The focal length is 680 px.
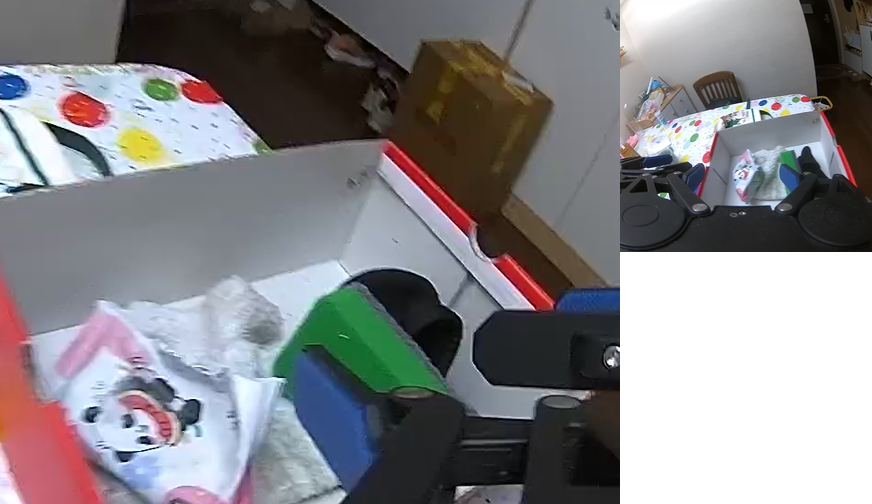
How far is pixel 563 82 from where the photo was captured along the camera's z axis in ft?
6.151

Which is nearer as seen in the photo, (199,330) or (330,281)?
(199,330)

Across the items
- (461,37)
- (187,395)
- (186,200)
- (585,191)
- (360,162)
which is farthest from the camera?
(461,37)

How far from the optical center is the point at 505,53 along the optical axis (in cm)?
200.5

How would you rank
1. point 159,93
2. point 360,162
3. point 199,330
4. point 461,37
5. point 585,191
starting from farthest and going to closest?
1. point 461,37
2. point 585,191
3. point 159,93
4. point 360,162
5. point 199,330

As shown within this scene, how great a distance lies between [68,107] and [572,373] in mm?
500

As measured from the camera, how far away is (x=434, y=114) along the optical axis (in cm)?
193.7

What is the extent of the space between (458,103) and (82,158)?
1.526 metres

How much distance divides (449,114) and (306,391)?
1.855m

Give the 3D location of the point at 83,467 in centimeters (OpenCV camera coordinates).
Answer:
(-7.4, 7.5, 21.7)

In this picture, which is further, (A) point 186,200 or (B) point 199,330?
(B) point 199,330

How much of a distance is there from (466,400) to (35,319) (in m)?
0.269

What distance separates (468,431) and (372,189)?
0.376 metres

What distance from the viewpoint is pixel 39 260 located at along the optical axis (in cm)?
33.0

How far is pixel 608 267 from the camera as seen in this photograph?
1882mm

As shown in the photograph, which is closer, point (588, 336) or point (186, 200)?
point (588, 336)

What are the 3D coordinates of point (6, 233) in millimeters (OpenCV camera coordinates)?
(-145, -7, 306)

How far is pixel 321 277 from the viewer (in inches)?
19.41

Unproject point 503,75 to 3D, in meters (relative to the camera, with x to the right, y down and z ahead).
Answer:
(0.587, -0.496, 1.915)

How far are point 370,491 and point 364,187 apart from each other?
393 millimetres

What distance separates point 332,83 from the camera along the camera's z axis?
249.2 cm

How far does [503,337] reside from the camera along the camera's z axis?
17.8 centimetres

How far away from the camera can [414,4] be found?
2225 mm
